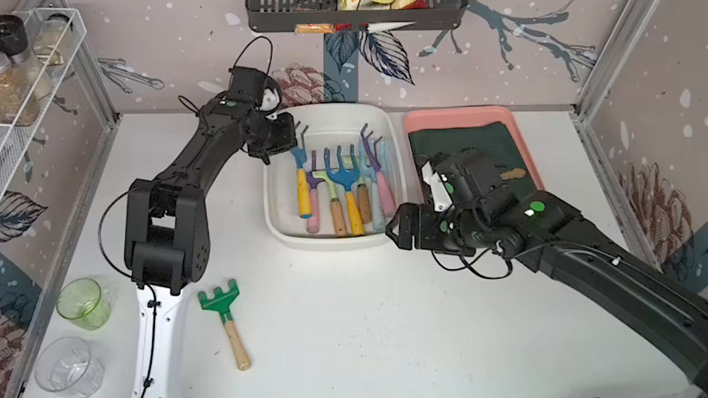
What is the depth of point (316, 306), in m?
0.913
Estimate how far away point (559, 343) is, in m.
0.870
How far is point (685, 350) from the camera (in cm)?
44.4
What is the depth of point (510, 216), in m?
0.565
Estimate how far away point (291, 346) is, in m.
0.868
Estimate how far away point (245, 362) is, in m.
0.830
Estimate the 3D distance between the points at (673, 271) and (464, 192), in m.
0.645
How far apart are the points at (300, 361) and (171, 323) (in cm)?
30.4
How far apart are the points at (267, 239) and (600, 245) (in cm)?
58.4
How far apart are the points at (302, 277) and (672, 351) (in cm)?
62.3
